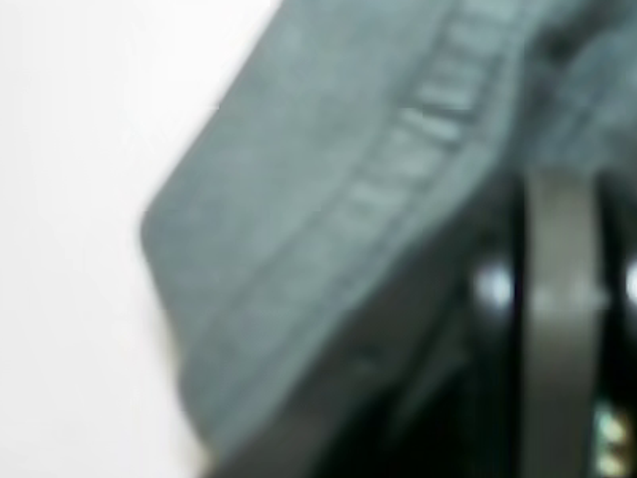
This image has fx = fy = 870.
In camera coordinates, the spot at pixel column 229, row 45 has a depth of 15.6 centimeters.
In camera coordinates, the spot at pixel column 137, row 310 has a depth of 16.4 centimeters.
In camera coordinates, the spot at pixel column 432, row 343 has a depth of 9.0 centimeters.
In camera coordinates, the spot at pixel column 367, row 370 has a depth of 8.6 centimeters.
